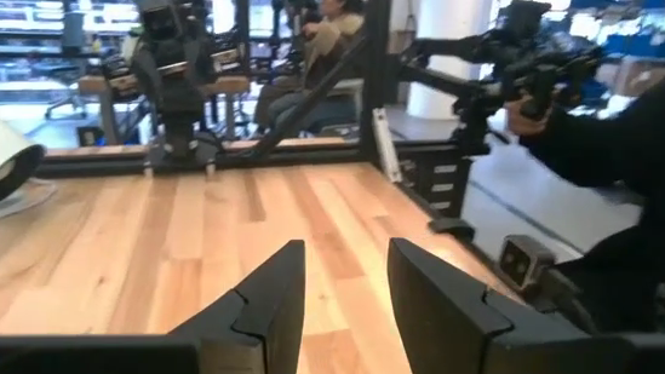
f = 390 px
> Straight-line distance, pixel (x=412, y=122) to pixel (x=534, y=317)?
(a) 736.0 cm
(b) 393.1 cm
(b) 393.1 cm
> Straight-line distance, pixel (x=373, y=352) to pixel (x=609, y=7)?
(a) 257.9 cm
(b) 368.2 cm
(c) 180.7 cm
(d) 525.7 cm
(d) 525.7 cm
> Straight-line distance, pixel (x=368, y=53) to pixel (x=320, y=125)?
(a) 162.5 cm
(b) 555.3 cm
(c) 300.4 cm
(a) 162.5 cm
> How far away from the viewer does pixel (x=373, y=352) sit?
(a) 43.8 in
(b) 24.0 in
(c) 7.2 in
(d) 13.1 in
(d) 13.1 in
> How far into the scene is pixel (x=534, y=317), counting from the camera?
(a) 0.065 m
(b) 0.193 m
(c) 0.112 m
(a) 0.065 m
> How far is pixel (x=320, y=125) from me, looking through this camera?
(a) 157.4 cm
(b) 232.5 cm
(b) 232.5 cm
